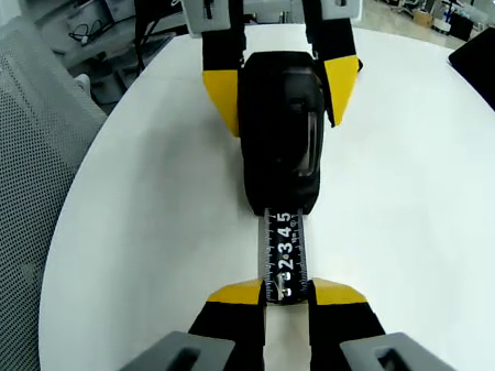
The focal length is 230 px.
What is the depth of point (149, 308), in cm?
11.1
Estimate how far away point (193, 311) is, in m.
0.113
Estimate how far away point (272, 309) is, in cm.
11.5
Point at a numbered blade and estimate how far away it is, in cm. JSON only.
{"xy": [285, 275], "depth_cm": 11.6}
